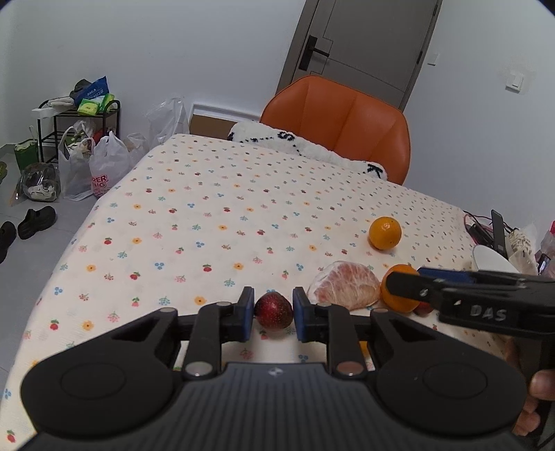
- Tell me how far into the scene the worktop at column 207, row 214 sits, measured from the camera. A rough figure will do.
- 10 inches
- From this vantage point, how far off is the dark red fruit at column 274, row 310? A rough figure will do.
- 6 inches
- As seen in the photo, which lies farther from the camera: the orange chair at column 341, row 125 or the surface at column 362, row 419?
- the orange chair at column 341, row 125
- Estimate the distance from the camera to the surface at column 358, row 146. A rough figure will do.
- 30 inches
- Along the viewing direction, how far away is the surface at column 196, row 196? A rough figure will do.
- 11 inches
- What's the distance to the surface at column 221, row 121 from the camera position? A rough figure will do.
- 57 inches
